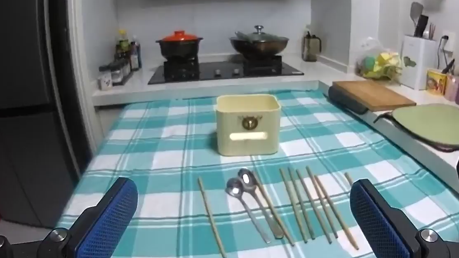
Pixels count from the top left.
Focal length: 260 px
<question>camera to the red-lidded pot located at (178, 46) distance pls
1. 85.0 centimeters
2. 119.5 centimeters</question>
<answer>2. 119.5 centimeters</answer>
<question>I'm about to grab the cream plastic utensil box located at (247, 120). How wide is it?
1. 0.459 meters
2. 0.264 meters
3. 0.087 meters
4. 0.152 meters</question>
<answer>4. 0.152 meters</answer>
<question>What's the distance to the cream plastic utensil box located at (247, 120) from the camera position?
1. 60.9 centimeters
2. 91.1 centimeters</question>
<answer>1. 60.9 centimeters</answer>
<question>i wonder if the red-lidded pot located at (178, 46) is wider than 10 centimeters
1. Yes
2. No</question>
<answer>1. Yes</answer>
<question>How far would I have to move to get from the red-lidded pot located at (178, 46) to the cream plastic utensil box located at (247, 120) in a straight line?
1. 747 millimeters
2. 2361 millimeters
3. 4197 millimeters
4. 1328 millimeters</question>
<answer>1. 747 millimeters</answer>
